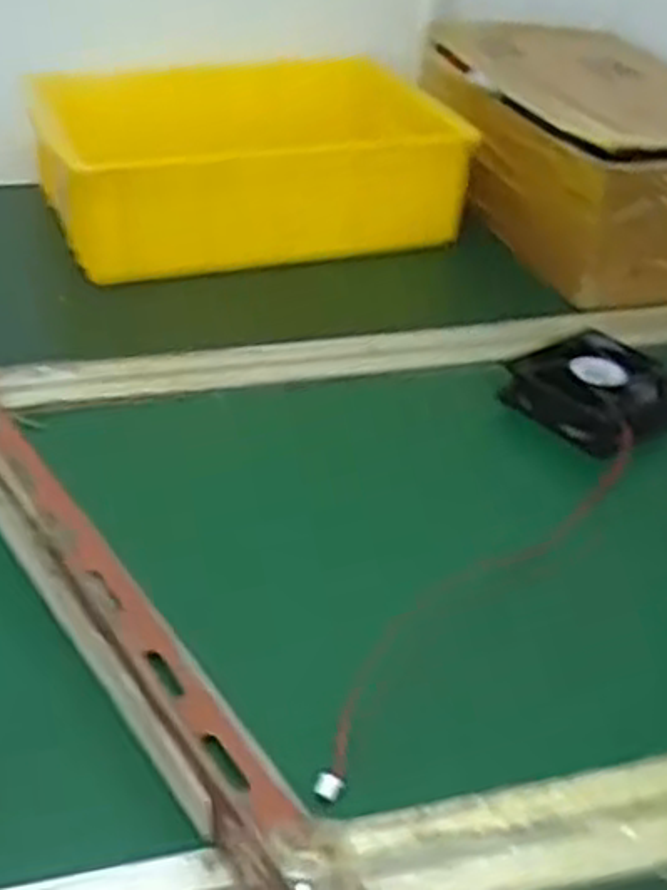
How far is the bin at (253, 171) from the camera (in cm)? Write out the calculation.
Opposite edges: (37, 165), (480, 142)
Physical size ≈ 33.3 cm
Size in pixels = √((480 − 37)² + (165 − 142)²) = 444 px
Focal length ≈ 1110 px
Distance = focal length × physical size / size in pixels = 1110 × 33.3 / 444 = 83.2 cm
